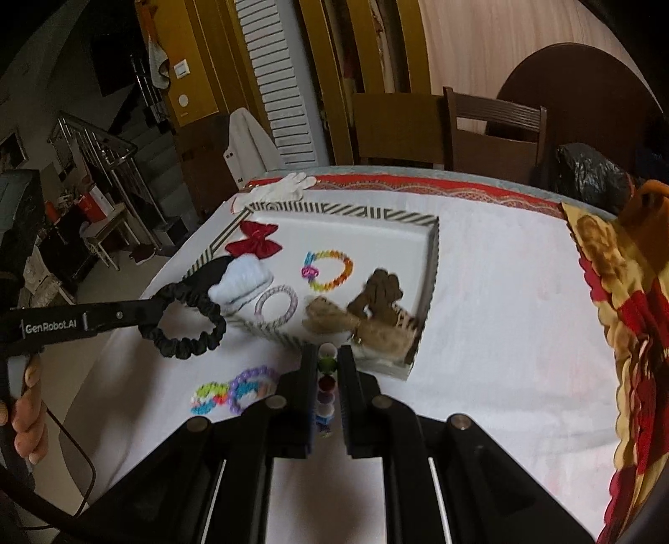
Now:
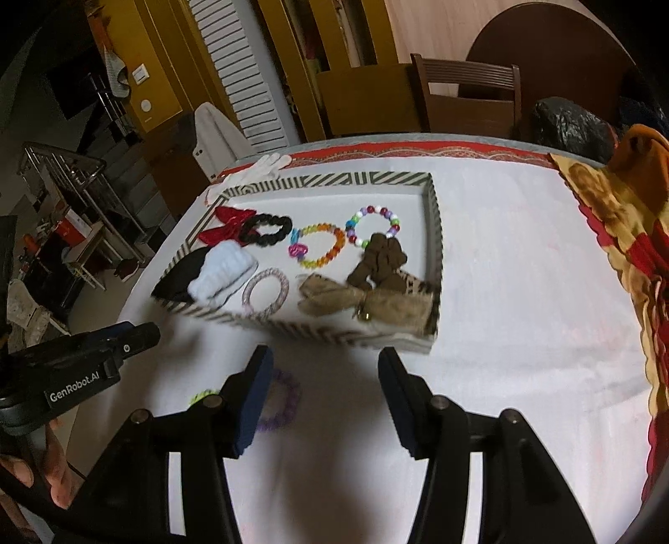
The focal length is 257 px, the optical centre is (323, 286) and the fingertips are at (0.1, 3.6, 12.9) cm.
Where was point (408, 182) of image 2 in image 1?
[418, 222]
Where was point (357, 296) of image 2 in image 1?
[353, 323]
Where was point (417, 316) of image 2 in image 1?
[400, 347]
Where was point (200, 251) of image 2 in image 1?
[222, 259]
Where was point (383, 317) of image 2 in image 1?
[371, 343]
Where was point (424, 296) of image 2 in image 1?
[409, 332]
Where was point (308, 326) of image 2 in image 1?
[308, 342]
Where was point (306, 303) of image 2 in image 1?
[310, 322]
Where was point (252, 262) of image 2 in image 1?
[268, 276]
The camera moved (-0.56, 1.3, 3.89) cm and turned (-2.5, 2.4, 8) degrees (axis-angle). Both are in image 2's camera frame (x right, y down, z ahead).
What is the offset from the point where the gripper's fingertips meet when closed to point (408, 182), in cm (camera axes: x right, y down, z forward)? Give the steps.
Match in image 1: (418, 222)
Lens distortion: too large to triangulate
Depth by eye ≈ 30.3 cm
Right of the camera ≈ 11.2 cm
Down from the camera ≈ -13.6 cm
Offset = (right, down, depth) - fingertips = (11.2, -13.6, 30.3) - (0.1, 3.6, 12.9) = (11.1, -17.2, 17.4) cm
Between the fingers? no
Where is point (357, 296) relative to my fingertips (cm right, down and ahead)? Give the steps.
Match in image 1: (353, 323)
Lens distortion: small
Without the rotation = (353, 323) rotated by (2.5, -2.4, -8) degrees = (346, 308)
Disparity in y = 308 - 296 = 12 px
Pixels from centre = 308 - 286 = 22 px
Depth = (focal length · move down - pixels from centre · move ahead) / disparity = (257 · 1.3 - 22 · 3.89) / 12 = (334.1 - 85.58) / 12 = 248.52 / 12 = 20.7 cm
Right of the camera = (x - centre x) · depth / focal length = (357 - 323) · 20.7 / 257 = 2.7 cm
Down from the camera = (y - centre y) · depth / focal length = (296 - 286) · 20.7 / 257 = 0.8 cm
Offset = (right, down, depth) - fingertips = (2.7, 0.8, 20.7) - (0.1, 3.6, 12.9) = (2.6, -2.8, 7.8) cm
Between the fingers? no
